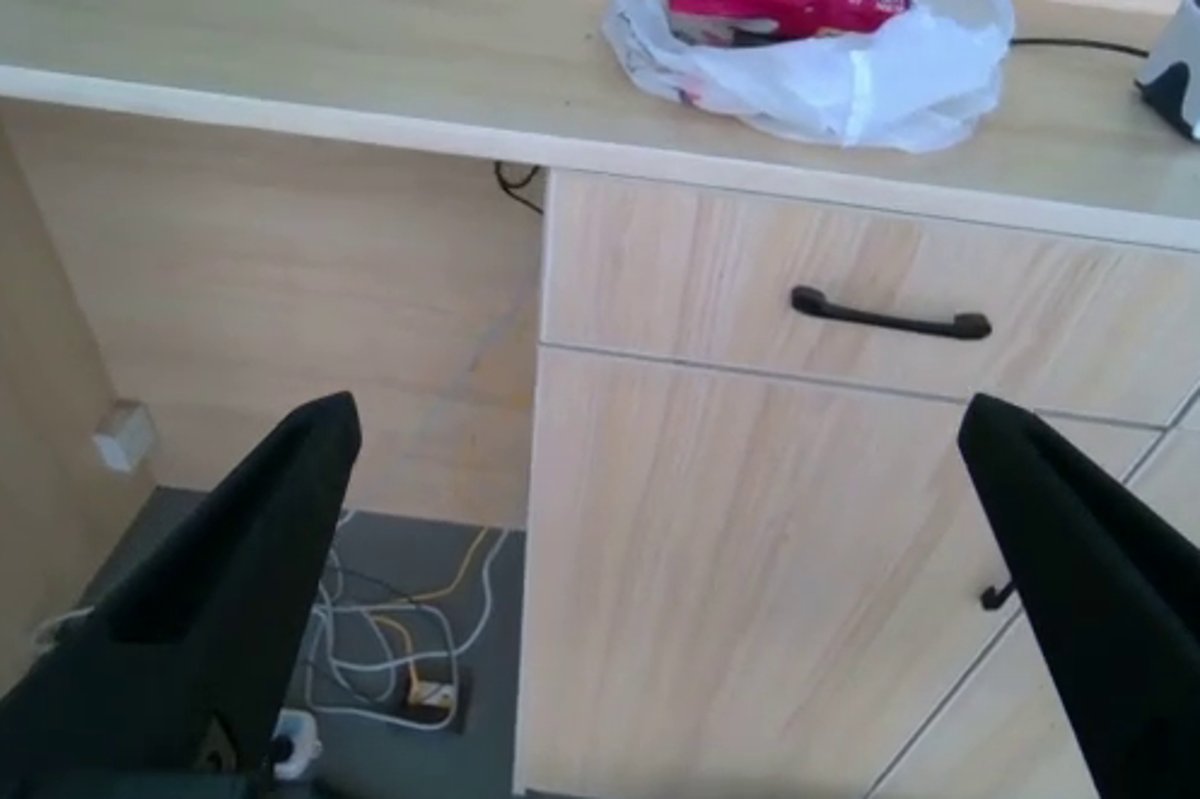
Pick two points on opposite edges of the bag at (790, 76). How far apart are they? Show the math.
Actual size ≈ 22.2 cm
Opposite edges: (631, 76), (1000, 76)
Size in the image = 1000 - 631 = 369 px
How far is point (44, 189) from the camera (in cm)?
103.3
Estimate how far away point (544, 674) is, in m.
0.868
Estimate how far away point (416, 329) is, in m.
1.144
